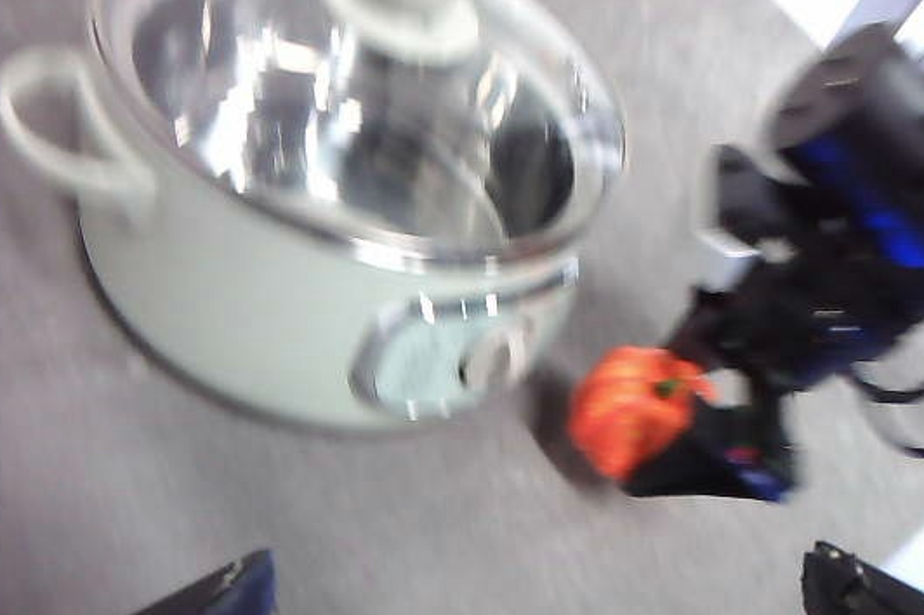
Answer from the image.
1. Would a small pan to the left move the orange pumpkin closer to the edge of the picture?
yes
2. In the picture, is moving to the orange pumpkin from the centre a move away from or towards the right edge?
towards
